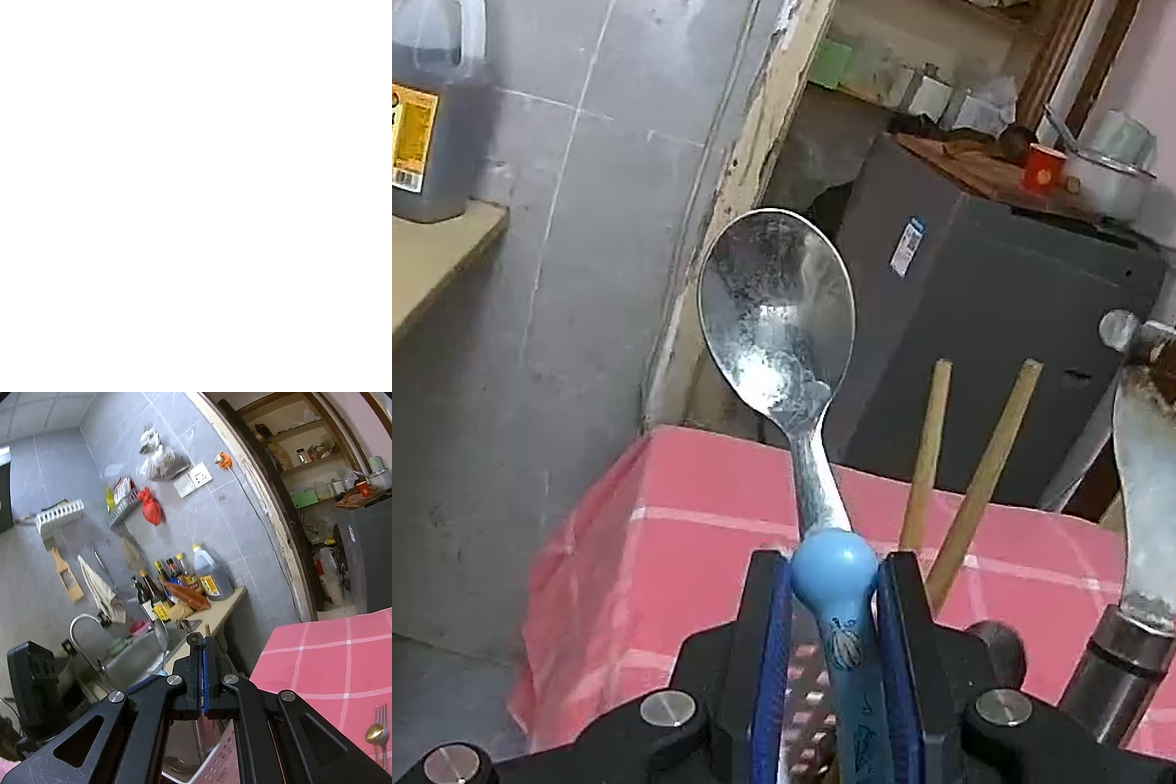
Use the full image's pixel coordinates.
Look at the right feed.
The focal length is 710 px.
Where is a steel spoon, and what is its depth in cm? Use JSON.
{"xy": [780, 307], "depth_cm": 14.7}
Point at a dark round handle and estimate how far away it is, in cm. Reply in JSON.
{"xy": [1169, 498], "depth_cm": 13.7}
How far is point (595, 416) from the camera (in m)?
0.80
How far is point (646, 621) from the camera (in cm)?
32.3
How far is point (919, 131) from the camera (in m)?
1.81
